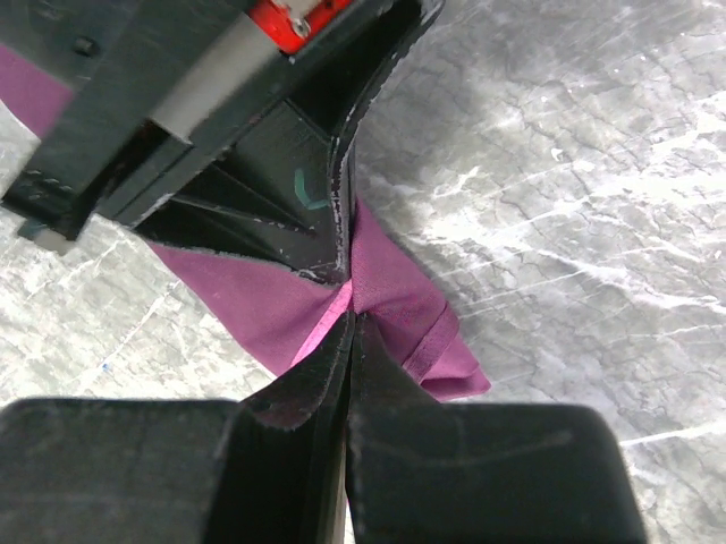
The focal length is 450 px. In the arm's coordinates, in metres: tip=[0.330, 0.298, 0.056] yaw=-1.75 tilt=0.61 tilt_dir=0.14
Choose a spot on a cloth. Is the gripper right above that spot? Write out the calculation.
Cloth: at (278, 314)
Going straight down, the gripper lands at: (380, 285)
Gap right in the picture ≈ -0.041 m
Gap up in the picture ≈ -0.010 m
Picture right, in the arm's axes = (cos(yaw), sin(yaw)) = (cos(-1.75), sin(-1.75)) = (-0.178, -0.984)
Picture up, in the arm's axes = (-sin(yaw), cos(yaw)) = (0.984, -0.178)
Move = gap right × picture right + gap up × picture up = -0.041 × (-0.178, -0.984) + (-0.010) × (0.984, -0.178) = (-0.003, 0.042) m
Target = tip + move = (0.330, 0.298) + (-0.003, 0.042) = (0.327, 0.340) m
Distance to move = √((-0.003)² + 0.042²) = 0.042 m
Lined up (within 0.02 m)? 0.042 ≥ 0.02, so no
